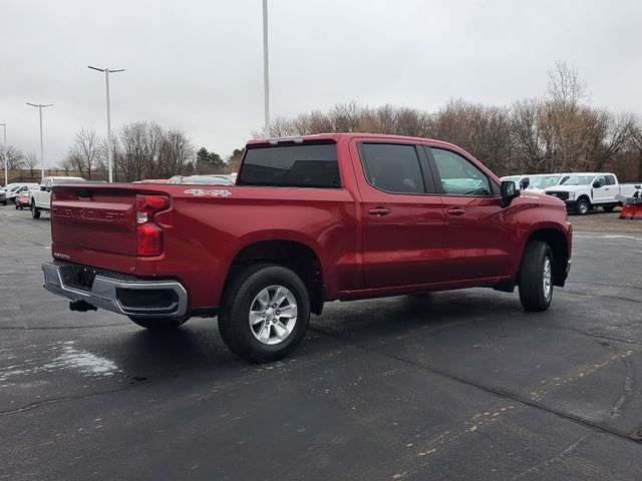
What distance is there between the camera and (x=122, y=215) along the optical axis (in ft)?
14.4

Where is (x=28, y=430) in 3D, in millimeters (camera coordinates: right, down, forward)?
(-1799, 1169, 3596)

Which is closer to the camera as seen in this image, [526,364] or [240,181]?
[526,364]

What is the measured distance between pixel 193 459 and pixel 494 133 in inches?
2317

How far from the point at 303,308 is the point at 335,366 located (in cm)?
56

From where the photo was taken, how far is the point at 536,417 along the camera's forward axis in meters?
3.77

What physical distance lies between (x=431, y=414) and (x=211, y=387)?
1.64 m

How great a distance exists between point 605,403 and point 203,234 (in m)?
3.10

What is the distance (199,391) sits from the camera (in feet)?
14.1

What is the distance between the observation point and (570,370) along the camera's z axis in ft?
15.4

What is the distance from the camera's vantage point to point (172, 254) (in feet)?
14.2

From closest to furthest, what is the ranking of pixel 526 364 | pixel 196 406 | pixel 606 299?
1. pixel 196 406
2. pixel 526 364
3. pixel 606 299

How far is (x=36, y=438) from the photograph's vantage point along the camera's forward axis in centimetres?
347

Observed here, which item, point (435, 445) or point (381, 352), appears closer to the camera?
point (435, 445)

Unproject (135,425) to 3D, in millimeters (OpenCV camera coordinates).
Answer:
(-1163, 1163, 3674)

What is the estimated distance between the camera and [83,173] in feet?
220

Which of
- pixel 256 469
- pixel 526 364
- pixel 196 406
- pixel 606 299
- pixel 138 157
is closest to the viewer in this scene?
pixel 256 469

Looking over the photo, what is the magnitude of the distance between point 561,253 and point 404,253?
9.11 ft

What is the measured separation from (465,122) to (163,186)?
5761 cm

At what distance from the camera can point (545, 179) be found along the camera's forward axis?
1211 inches

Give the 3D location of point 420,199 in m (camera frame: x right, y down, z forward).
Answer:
(0.98, -0.40, 5.77)

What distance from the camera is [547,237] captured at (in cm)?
730

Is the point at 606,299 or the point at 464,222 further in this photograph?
the point at 606,299
